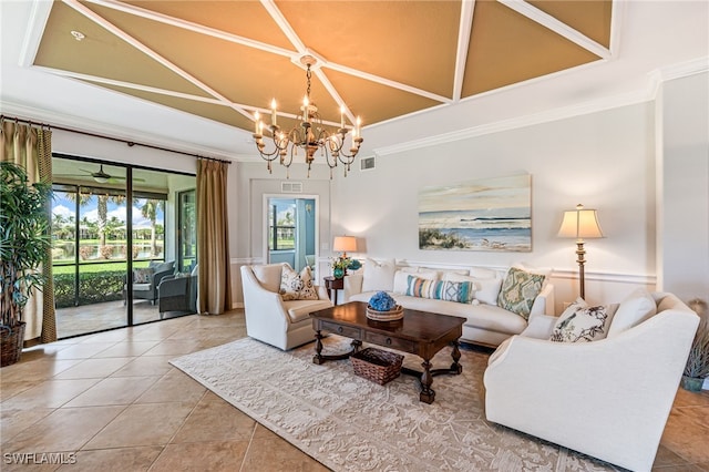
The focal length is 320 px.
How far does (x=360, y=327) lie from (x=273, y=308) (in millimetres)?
1253

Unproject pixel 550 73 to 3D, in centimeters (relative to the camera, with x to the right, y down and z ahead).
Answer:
(181, -150, 293)

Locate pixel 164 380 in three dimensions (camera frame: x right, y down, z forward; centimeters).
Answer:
(-174, 132, 290)

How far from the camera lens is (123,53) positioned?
264cm

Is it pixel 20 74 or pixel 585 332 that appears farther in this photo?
pixel 20 74

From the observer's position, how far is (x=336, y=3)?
2.05 metres

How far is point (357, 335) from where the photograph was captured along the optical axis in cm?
282

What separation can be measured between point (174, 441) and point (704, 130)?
4929mm

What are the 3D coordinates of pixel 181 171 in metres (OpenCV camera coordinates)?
(-2.87, -1.07, 5.23)

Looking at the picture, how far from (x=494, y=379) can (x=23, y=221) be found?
4644mm

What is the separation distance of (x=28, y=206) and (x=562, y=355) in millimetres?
4978

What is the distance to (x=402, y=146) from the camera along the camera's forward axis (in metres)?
5.22

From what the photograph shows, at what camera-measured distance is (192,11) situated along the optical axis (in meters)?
2.12

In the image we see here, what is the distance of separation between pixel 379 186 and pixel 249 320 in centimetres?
308

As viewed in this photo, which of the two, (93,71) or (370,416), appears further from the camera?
(93,71)

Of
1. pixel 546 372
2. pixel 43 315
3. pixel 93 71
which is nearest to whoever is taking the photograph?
pixel 546 372

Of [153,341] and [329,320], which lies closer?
[329,320]

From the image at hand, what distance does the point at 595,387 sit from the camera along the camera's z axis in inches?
69.1

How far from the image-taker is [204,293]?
5324 millimetres

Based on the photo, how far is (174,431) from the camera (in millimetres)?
2160

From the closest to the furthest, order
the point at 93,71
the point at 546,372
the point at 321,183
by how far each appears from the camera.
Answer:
1. the point at 546,372
2. the point at 93,71
3. the point at 321,183

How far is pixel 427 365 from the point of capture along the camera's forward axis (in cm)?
250

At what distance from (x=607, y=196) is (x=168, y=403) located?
15.8 feet
